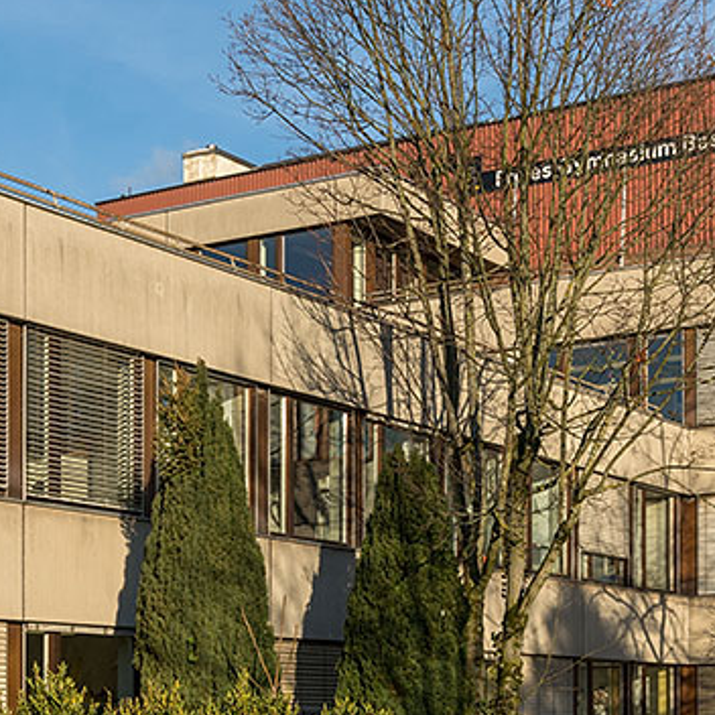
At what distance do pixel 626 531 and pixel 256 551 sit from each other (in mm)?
15527

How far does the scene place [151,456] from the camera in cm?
2349

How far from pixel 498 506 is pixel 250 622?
10.4ft

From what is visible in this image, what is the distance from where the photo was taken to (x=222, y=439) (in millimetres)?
21249

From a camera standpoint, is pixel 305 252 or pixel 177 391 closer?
pixel 177 391

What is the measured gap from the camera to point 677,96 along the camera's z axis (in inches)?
869

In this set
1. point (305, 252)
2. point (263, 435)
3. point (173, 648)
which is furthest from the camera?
point (305, 252)

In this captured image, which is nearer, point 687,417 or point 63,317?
point 63,317

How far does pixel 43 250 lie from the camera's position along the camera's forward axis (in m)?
21.7

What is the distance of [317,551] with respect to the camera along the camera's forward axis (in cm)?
2624

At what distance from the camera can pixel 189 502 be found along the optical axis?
21.0 m

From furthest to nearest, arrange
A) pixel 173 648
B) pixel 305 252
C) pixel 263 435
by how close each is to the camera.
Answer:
pixel 305 252 > pixel 263 435 > pixel 173 648

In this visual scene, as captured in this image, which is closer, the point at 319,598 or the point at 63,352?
the point at 63,352

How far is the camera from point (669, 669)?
122ft

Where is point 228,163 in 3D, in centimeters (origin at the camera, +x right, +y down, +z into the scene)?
(-364, -547, 5140)

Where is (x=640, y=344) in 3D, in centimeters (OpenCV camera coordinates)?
(346, -16, 2235)

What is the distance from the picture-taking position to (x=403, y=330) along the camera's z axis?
28.1 metres

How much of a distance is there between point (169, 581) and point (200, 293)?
16.1 ft

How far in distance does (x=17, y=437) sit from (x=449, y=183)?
5.93 meters

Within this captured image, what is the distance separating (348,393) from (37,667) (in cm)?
840

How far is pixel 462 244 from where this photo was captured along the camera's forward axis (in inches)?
836

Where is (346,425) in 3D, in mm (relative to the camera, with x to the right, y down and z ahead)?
(-169, 1021, 27353)

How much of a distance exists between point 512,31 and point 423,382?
28.8 ft
